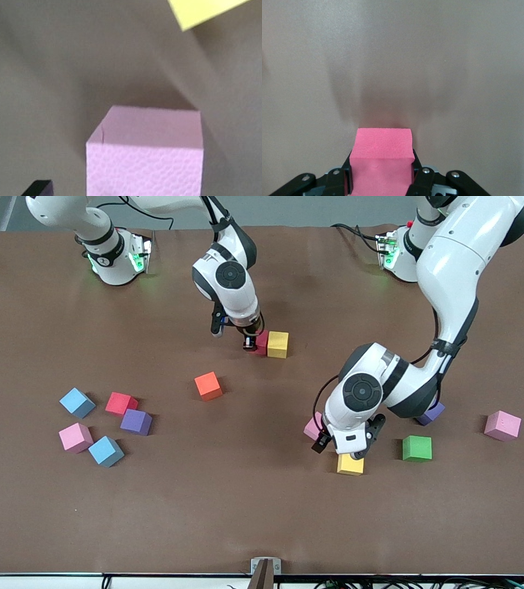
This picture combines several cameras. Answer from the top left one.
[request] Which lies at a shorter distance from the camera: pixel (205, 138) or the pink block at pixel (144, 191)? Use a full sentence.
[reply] The nearer to the camera, of pixel (205, 138) and the pink block at pixel (144, 191), is the pink block at pixel (144, 191).
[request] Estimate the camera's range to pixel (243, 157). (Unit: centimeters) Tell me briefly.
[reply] Pixel (243, 157) is at a depth of 24.5 centimeters.
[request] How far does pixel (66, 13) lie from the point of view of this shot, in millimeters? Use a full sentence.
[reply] Seen from the camera, pixel (66, 13) lies at a depth of 238 millimeters.
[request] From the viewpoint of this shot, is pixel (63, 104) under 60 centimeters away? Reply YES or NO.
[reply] YES
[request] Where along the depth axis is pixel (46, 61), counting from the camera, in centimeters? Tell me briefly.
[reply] The z-distance from the camera to pixel (46, 61) is 25.0 centimeters.
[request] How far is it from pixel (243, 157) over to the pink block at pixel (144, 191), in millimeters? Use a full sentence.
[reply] From pixel (243, 157) to the pink block at pixel (144, 191) it is 88 millimeters.
